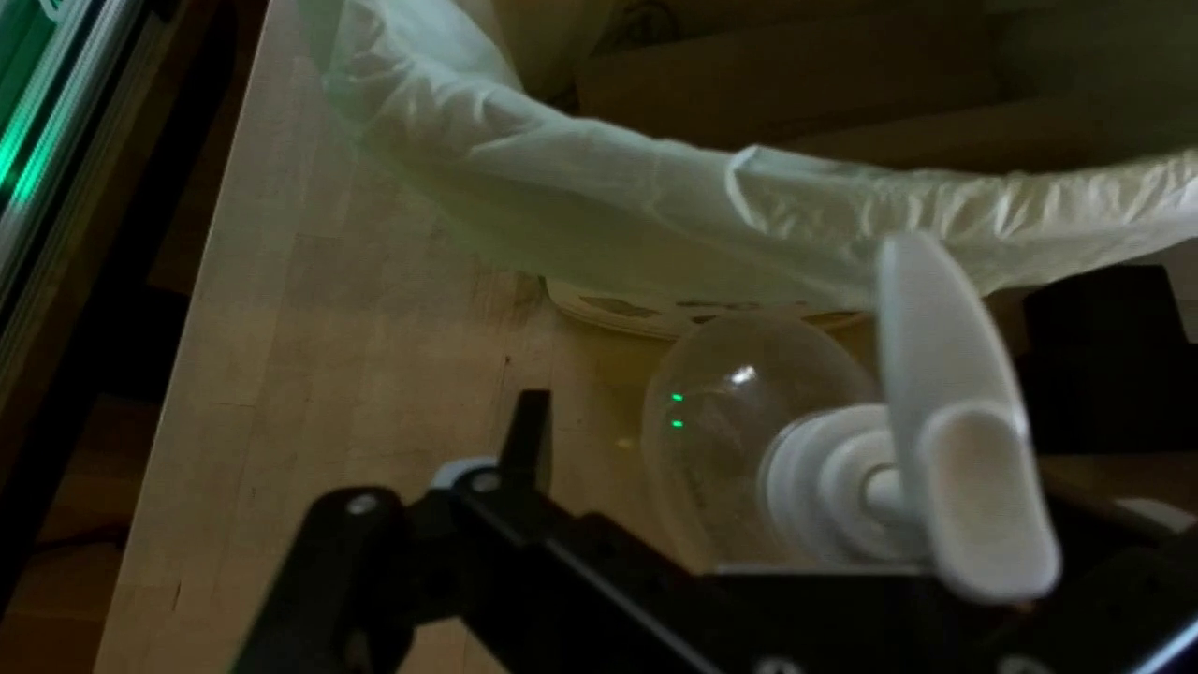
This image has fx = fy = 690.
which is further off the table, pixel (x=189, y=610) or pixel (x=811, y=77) pixel (x=811, y=77)
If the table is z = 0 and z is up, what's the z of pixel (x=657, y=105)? about 9.8 cm
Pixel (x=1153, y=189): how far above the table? about 21.0 cm
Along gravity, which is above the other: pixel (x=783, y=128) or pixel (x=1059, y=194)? pixel (x=1059, y=194)
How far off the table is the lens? about 34.3 cm
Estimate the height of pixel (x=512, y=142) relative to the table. about 21.0 cm
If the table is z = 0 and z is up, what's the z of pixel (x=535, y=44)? about 10.9 cm
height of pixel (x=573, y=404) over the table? about 0.0 cm
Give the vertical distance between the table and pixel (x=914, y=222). about 20.9 cm
